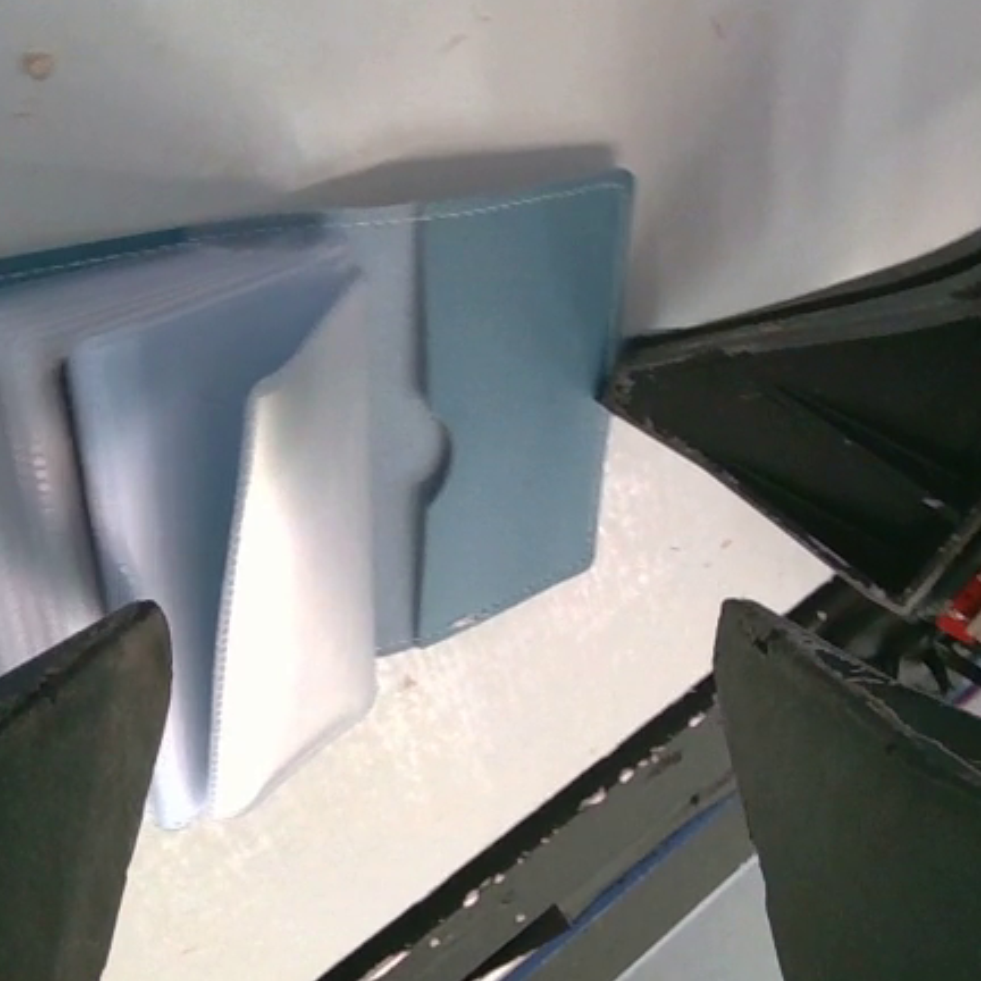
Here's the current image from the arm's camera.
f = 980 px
How far in front of the tool tip does the sleeves at x=235, y=525 sit along the gripper's axis, ignoring sideways offset (inches)?
0.7 in
Identify whether the sleeves at x=235, y=525 is left or right of the gripper in the image.
left
